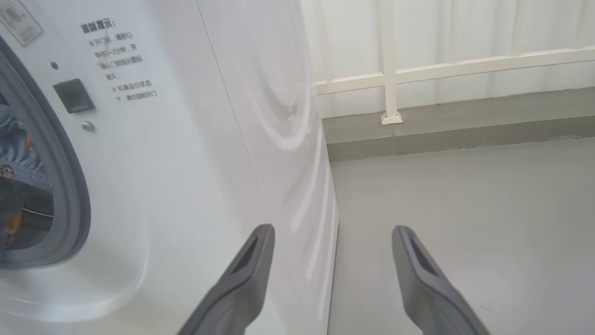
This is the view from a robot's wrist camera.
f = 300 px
Could you estimate how far the point at x=449, y=246 is from the camera in inches?
22.8 in
As seen in the photo, which lies farther from the camera: the point at x=62, y=304 or the point at x=498, y=83?
The point at x=498, y=83
I need to know: is the point at x=424, y=316 nearer the camera than the point at x=536, y=113 is?
Yes
Estimate the true distance between the point at x=536, y=113 and the point at x=498, y=83. Report lengths in inches.
7.4 in
Which is nearer in depth, the point at x=442, y=195 or the point at x=513, y=120?
The point at x=442, y=195
How far are the point at x=424, y=316 and the point at x=449, y=246 from each other in inches?
23.1 in
